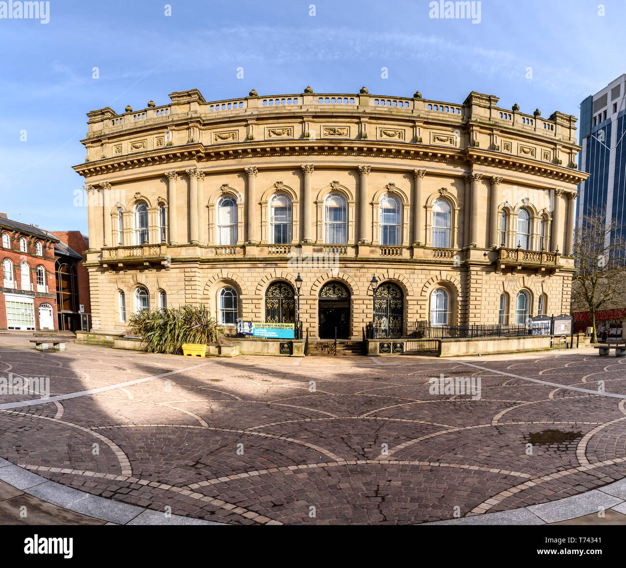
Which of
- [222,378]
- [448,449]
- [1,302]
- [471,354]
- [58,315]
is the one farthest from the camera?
[58,315]

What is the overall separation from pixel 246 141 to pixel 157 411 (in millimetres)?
19381

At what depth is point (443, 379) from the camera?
11.6 meters

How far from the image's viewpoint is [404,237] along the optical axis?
2188cm

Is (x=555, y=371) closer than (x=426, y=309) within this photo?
Yes

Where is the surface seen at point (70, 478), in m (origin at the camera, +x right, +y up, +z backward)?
(-3.64, -2.91, -4.41)

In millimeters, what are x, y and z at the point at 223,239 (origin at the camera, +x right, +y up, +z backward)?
(-6905, 3406, -22734)

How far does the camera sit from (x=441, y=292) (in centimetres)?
2231

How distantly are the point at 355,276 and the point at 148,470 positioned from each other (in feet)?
57.3

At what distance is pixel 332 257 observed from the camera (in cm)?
2083

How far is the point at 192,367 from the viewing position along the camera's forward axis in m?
13.3

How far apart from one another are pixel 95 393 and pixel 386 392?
353 inches

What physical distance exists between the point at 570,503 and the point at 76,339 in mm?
30111

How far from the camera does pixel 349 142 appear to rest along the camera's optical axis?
20.7 metres

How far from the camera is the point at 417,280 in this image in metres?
21.4

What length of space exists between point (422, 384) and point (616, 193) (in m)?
88.0

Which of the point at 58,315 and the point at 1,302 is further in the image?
the point at 58,315

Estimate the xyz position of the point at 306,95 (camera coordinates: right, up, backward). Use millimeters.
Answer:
(-507, 13657, -21359)

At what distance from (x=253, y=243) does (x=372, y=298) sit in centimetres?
940

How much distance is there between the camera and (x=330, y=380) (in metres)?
11.3

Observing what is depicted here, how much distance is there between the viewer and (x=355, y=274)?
68.4 feet

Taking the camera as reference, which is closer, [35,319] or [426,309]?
[426,309]

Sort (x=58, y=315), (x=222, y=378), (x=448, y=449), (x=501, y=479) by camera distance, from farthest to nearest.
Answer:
(x=58, y=315)
(x=222, y=378)
(x=448, y=449)
(x=501, y=479)
